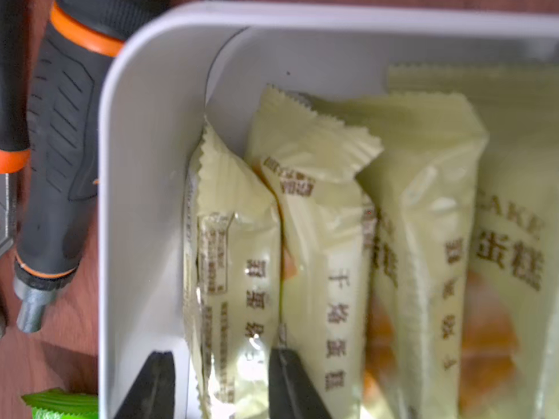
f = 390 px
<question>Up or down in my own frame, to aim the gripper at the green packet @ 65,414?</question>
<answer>down</answer>
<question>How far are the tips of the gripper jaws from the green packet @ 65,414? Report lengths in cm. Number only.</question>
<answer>11.6</answer>
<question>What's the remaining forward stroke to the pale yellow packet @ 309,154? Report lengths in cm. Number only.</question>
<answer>1.8</answer>
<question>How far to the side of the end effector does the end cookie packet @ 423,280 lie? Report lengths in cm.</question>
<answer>right 3.9</answer>
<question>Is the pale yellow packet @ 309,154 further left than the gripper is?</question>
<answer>no</answer>
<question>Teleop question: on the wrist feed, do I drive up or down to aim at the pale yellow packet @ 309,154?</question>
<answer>up</answer>
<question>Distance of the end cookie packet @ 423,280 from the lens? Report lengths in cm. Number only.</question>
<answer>7.9</answer>
